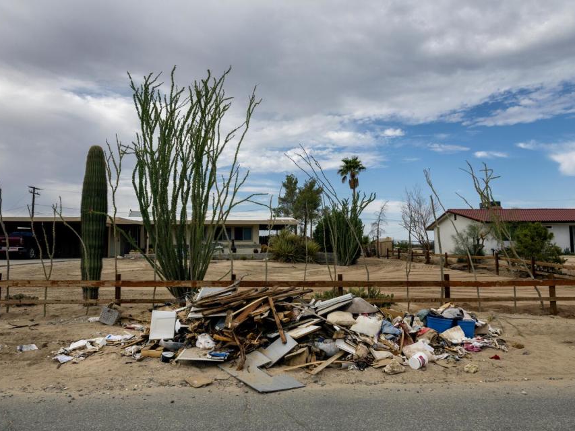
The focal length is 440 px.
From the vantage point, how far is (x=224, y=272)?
21.2 meters

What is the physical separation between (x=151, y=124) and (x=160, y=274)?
129 inches

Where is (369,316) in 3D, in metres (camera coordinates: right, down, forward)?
(1.37, 1.71, 7.35)

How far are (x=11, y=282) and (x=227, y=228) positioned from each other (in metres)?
26.5

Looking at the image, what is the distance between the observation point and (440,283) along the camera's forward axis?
8.52 m

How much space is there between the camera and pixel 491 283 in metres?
8.66

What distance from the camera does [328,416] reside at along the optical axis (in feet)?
13.9

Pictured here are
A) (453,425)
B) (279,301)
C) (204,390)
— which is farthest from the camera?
(279,301)

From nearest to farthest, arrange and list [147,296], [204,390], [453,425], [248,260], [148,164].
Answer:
[453,425]
[204,390]
[148,164]
[147,296]
[248,260]

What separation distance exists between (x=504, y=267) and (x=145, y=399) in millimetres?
20100

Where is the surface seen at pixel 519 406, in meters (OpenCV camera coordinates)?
(2.38, 1.97, 4.52)

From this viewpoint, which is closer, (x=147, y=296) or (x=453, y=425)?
(x=453, y=425)

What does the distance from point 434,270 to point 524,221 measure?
14359 millimetres

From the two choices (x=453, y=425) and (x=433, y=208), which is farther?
(x=433, y=208)

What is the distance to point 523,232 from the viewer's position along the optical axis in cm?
1977

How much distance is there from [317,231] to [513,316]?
22793 millimetres

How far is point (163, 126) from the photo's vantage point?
929cm

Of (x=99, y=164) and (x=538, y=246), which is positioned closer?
(x=99, y=164)

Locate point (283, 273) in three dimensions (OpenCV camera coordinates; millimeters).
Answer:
(-199, 2791, 20889)

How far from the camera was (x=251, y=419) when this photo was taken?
418cm

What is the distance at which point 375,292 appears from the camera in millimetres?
9919

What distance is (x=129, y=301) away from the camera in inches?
327

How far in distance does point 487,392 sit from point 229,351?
3.27 meters
